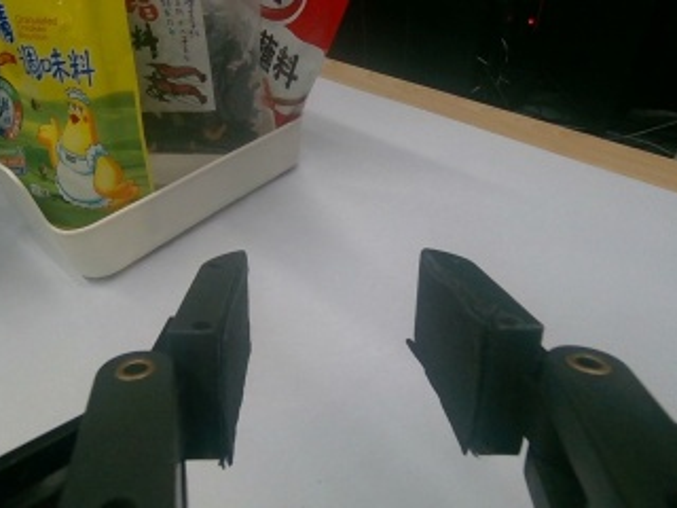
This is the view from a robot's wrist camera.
farther from camera (the yellow spouted pouch at column 47, row 109 vs the white plastic tub at column 168, row 212): The white plastic tub.
Euclidean distance the yellow spouted pouch at column 47, row 109 to the spot at column 438, row 411: 11.3 inches.
the spot at column 375, row 30 → the spot at column 388, row 47 length: 2.8 inches.
the spot at column 388, row 47 depth value: 60.6 inches.
the spot at column 438, row 411 depth (from camera): 9.4 inches.
